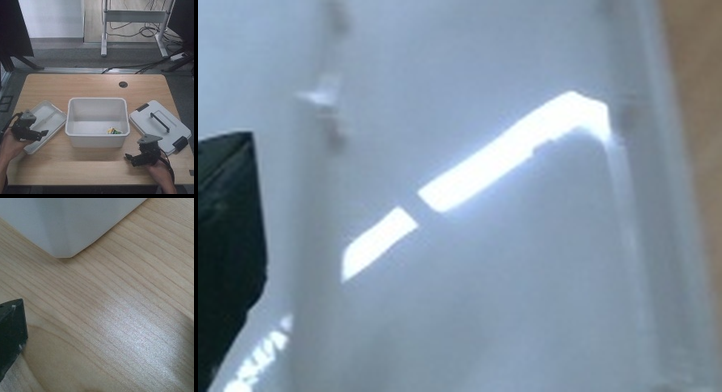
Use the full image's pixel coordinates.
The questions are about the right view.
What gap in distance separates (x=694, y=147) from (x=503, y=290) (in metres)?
0.067

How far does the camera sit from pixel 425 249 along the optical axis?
0.537ft

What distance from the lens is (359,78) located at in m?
0.182

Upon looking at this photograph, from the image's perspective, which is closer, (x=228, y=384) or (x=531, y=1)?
(x=228, y=384)

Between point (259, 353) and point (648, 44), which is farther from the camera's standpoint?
point (648, 44)

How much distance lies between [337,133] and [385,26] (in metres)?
0.038

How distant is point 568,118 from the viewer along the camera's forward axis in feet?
0.575

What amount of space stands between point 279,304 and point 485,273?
5.3 centimetres

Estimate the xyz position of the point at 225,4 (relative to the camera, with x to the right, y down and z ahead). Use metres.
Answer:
(-0.074, -0.060, 0.193)

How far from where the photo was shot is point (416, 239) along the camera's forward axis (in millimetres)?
165

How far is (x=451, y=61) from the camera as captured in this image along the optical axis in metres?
0.183

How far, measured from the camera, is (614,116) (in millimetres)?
175

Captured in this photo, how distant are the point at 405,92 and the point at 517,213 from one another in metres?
0.048

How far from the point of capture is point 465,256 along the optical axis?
0.534ft

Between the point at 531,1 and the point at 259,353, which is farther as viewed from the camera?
the point at 531,1

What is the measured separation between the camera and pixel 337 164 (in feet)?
0.568

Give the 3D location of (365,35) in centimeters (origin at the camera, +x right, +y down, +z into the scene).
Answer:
(-2.9, -4.9, 18.7)

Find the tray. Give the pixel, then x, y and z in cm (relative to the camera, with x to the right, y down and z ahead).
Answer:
[674, 190], at (5.8, -0.2, 16.6)
